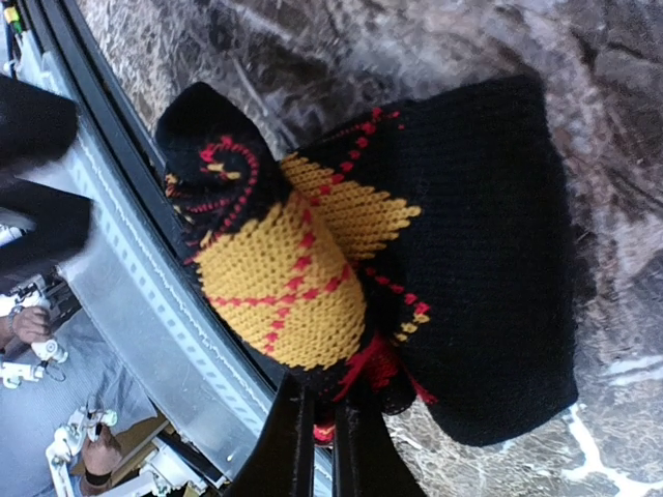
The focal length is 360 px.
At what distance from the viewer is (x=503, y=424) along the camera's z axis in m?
0.066

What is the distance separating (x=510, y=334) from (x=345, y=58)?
0.218 ft

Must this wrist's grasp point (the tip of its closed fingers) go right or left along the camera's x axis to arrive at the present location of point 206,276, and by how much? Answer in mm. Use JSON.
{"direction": "left", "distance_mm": 22}

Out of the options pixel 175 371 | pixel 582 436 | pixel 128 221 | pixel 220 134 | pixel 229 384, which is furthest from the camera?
pixel 175 371

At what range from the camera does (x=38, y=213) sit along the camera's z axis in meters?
0.063

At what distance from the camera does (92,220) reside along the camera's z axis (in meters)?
0.070

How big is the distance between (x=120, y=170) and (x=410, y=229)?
0.162m

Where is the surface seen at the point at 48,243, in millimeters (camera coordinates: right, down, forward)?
(-59, -1, 61)

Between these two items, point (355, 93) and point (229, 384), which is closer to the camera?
point (355, 93)

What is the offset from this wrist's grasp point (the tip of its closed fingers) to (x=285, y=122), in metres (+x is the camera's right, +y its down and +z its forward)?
(-0.010, -0.063, 0.007)

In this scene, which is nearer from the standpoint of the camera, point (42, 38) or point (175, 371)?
point (42, 38)

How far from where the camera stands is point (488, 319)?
0.200ft

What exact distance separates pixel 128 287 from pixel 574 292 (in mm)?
265

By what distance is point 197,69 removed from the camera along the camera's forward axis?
0.096m

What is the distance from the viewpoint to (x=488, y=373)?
0.210 feet

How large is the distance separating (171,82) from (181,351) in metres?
0.191

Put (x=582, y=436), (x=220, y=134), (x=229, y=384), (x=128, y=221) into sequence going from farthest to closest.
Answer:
(x=229, y=384) > (x=128, y=221) > (x=582, y=436) > (x=220, y=134)

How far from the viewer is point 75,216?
6.8cm

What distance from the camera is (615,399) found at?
0.219 feet

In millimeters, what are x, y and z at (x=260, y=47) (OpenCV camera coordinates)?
(-15, -52, 80)

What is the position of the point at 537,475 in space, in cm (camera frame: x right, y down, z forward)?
(8.1, 8.5, 9.7)

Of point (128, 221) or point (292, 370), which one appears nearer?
point (292, 370)

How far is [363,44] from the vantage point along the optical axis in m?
0.066

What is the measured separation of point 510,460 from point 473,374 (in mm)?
74

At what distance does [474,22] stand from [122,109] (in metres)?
0.143

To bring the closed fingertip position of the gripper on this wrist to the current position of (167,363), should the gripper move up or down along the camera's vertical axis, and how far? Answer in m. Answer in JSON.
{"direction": "down", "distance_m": 0.074}

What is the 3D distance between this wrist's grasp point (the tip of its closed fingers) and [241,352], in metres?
0.111
